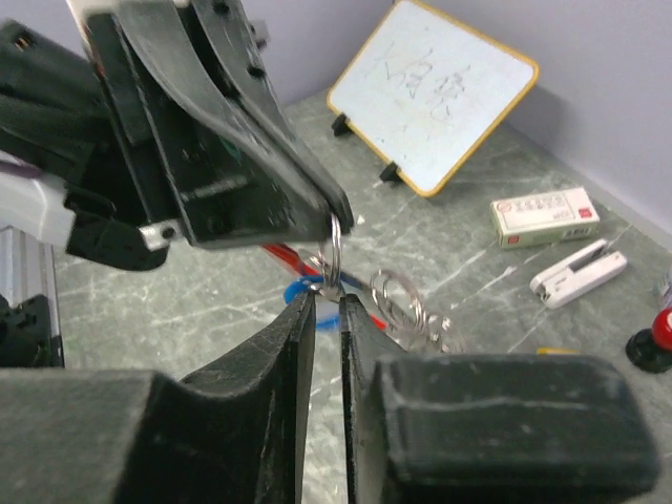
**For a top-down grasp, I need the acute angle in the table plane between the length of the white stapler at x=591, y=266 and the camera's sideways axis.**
25°

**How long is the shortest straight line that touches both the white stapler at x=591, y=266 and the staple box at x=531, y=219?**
0.8 in

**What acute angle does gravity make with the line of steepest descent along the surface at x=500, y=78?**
56°

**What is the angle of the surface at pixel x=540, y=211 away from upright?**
87°

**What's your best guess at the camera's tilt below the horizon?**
53°

